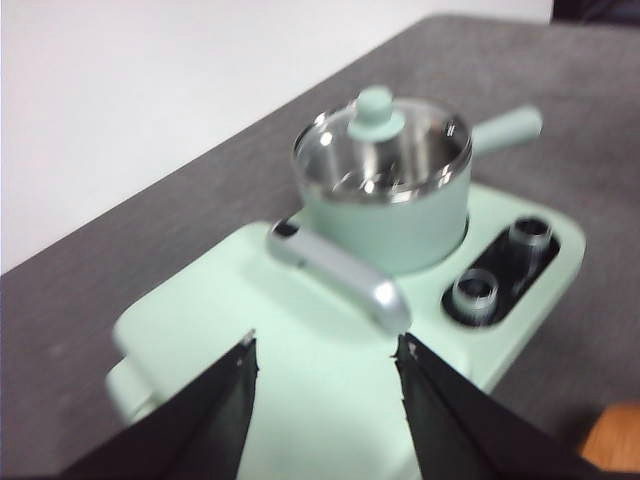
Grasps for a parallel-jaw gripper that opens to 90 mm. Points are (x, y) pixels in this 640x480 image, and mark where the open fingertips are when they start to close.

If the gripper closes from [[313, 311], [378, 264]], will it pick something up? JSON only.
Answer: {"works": true}

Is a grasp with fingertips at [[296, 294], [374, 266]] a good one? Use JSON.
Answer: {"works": true}

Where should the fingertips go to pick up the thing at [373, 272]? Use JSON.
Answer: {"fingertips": [[290, 292], [373, 262]]}

